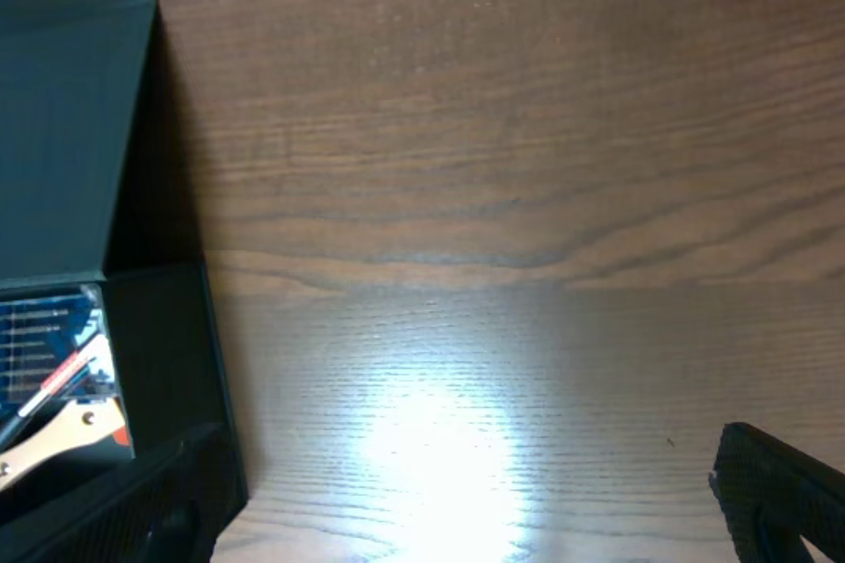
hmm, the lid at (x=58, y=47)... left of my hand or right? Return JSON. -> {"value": "left"}
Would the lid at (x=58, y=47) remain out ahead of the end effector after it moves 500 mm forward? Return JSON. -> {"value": false}
